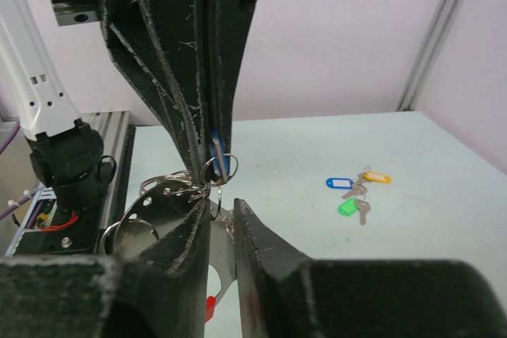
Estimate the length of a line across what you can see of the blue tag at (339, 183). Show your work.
True size ~ 4.7 cm
Edges: (326, 182), (352, 184)
Size in pixels = sqrt((352 - 326)**2 + (184 - 182)**2) = 26 px
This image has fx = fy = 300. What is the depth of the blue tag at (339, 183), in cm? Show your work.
Depth = focal length * true size / size in pixels = 300 * 4.7 / 26 = 54.2 cm
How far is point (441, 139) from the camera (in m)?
0.663
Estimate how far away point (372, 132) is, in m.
0.679
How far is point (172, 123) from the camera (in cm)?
13.8
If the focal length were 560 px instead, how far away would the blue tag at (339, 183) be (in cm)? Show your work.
Depth = focal length * true size / size in pixels = 560 * 4.7 / 26 = 101.2 cm
